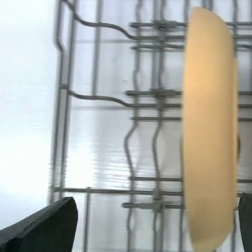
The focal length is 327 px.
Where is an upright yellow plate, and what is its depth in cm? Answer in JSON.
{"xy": [210, 133], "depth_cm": 19.1}
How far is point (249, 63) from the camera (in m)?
0.380
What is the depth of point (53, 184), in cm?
38.3
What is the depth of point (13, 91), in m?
0.402
